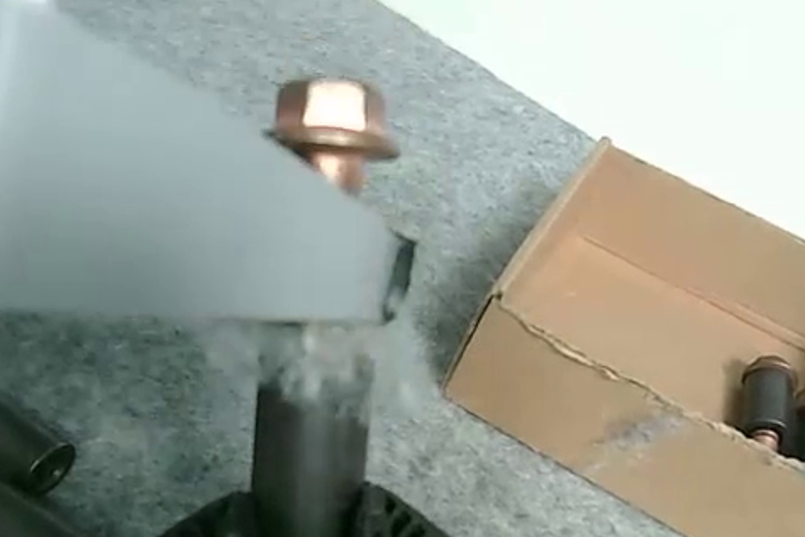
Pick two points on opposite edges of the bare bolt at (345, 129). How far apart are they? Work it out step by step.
Real span ≈ 1.6 cm
Endpoints: (285, 84), (384, 158)
Apparent span = √((384 - 285)² + (158 - 84)²) = 124 px
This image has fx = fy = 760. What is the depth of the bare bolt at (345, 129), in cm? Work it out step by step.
Depth = focal length × real span / apparent span = 760 × 1.6 / 124 = 9.8 cm
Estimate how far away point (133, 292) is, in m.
0.065
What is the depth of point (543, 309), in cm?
32.8
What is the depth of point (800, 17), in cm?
37.3
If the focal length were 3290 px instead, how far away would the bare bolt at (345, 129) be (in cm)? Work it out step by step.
Depth = focal length × real span / apparent span = 3290 × 1.6 / 124 = 42.5 cm
